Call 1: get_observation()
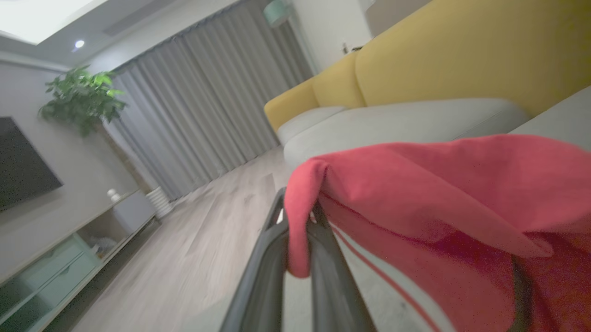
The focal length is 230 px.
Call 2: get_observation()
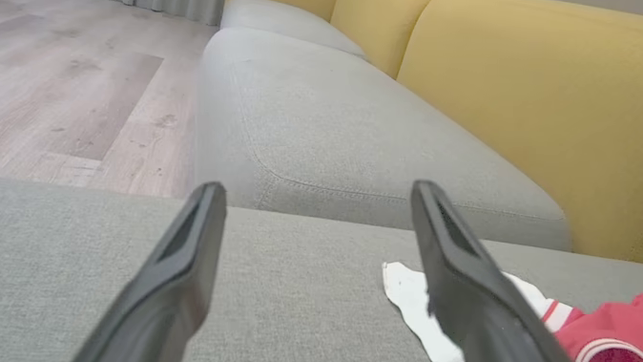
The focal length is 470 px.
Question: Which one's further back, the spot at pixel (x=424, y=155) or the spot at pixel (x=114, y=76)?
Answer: The spot at pixel (x=114, y=76).

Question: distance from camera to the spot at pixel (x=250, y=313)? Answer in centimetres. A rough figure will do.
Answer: 28 cm.

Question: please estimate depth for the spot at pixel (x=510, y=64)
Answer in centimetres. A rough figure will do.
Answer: 107 cm.

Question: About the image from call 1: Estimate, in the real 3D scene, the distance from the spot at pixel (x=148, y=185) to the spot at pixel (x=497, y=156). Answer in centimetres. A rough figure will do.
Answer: 374 cm.

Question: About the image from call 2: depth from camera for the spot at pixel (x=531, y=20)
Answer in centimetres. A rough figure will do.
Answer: 105 cm.

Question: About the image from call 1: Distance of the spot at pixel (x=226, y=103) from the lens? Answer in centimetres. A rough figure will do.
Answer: 340 cm.

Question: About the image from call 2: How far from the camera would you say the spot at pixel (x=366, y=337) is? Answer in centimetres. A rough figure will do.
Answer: 29 cm.

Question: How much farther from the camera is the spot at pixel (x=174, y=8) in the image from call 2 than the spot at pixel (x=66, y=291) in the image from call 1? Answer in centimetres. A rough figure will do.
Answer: 199 cm.

